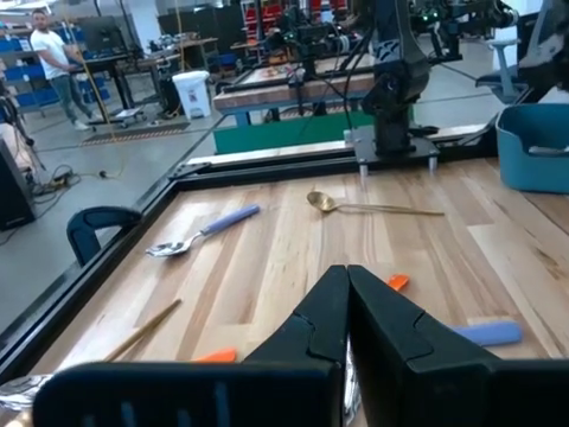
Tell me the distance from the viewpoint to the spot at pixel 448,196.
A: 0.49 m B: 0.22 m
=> A
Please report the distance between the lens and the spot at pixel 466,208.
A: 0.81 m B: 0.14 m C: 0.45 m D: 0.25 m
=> C
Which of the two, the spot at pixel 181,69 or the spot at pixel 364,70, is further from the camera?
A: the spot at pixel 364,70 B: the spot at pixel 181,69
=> B
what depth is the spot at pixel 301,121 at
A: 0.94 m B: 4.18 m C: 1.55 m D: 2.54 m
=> C
